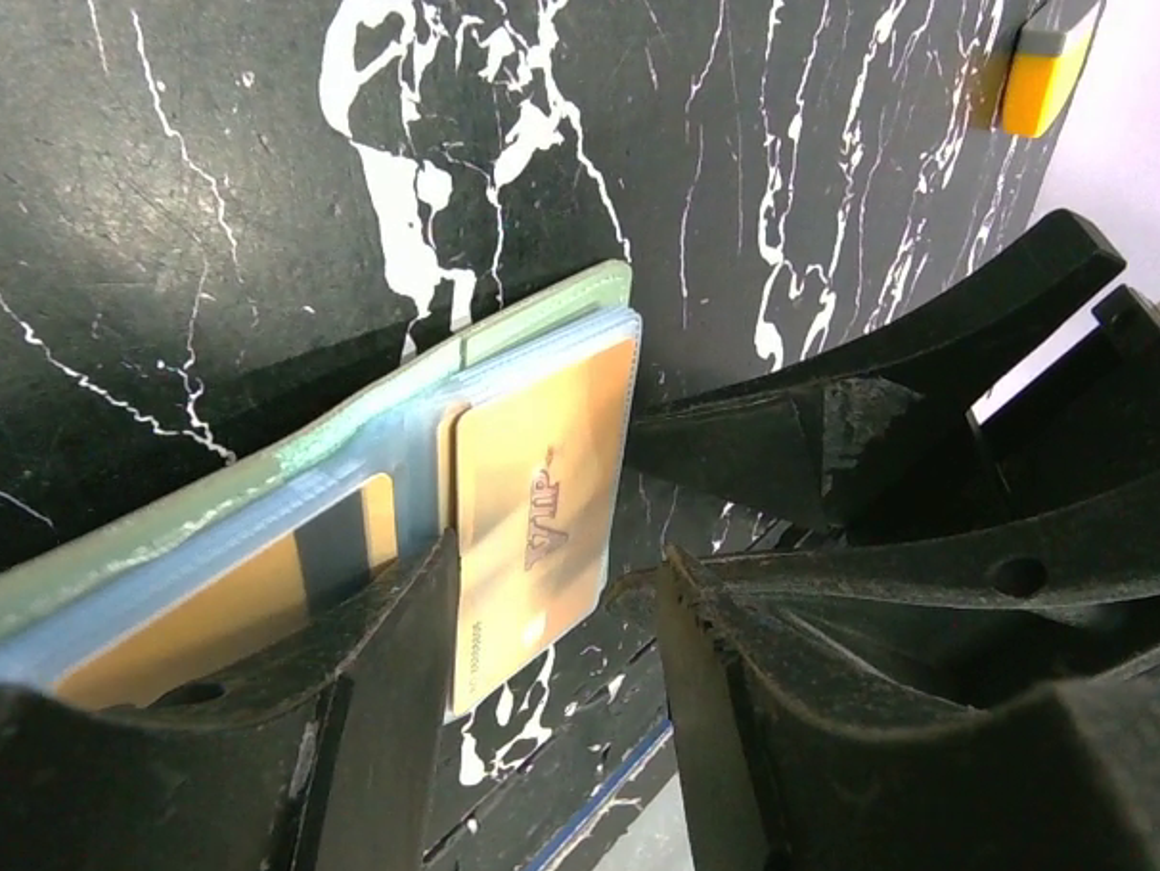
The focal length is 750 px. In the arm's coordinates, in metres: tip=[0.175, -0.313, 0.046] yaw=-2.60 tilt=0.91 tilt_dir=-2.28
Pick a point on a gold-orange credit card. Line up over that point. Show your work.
Gold-orange credit card: at (536, 450)
Where the gripper would land: (498, 527)
Gap right in the picture ~ 0.011 m
Gap up in the picture ~ 0.014 m
Picture right, in the arm's axes = (cos(yaw), sin(yaw)) = (cos(-2.60), sin(-2.60)) = (-0.857, -0.516)
Picture up, in the arm's axes = (-sin(yaw), cos(yaw)) = (0.516, -0.857)
Move = gap right * picture right + gap up * picture up = 0.011 * (-0.857, -0.516) + 0.014 * (0.516, -0.857) = (-0.002, -0.018) m
Target = tip + move = (0.175, -0.313) + (-0.002, -0.018) = (0.173, -0.331) m
Distance to move = sqrt((-0.002)**2 + (-0.018)**2) = 0.018 m
Lined up before the move (within 0.02 m)? 0.018 < 0.02, so yes
